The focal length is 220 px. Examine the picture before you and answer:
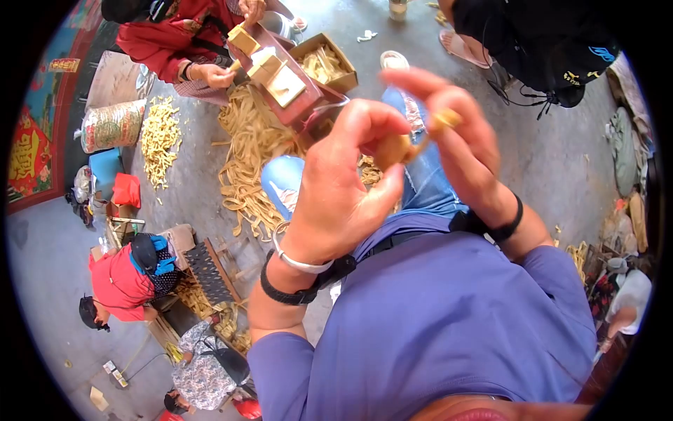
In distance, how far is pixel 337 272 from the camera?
25.3 centimetres

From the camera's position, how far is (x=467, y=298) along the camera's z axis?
0.172 m

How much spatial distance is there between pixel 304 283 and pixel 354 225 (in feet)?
0.336

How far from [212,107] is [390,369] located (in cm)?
134.4

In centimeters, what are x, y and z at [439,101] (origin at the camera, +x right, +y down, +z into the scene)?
(7.5, -7.4, 12.6)

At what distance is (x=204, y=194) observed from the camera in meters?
1.171

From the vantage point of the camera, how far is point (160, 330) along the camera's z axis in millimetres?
1226

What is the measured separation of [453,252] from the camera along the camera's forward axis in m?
0.219

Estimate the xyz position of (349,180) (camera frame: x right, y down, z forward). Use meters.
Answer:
(0.010, -0.016, 0.133)

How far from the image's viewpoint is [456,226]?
26.1 cm

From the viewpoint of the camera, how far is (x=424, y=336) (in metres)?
0.165

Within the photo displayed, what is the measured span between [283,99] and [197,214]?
44.76 inches

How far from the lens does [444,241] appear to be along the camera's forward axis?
9.97 inches

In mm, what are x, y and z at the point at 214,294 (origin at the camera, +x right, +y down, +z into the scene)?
(-602, 439, 898)

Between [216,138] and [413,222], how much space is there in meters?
1.146

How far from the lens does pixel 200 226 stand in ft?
4.038

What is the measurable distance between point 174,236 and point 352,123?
1.332 m
